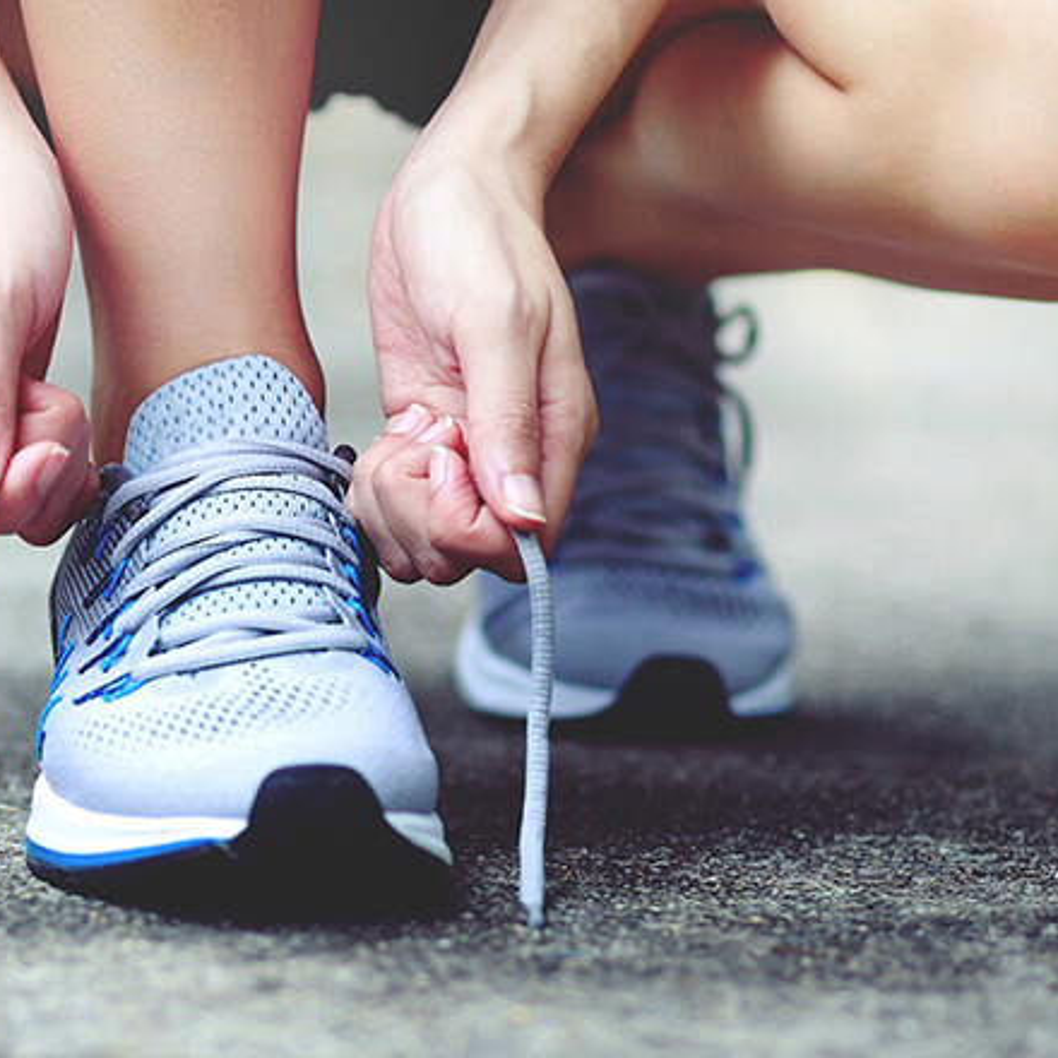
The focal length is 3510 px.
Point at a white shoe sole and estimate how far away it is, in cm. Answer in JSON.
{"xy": [167, 833], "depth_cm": 83.8}
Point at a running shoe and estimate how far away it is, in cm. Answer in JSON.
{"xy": [232, 676], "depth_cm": 86.7}
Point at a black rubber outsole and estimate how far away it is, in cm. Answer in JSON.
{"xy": [282, 859], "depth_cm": 82.4}
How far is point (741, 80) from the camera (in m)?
1.01
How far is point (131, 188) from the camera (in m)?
0.94
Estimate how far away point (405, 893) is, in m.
0.86
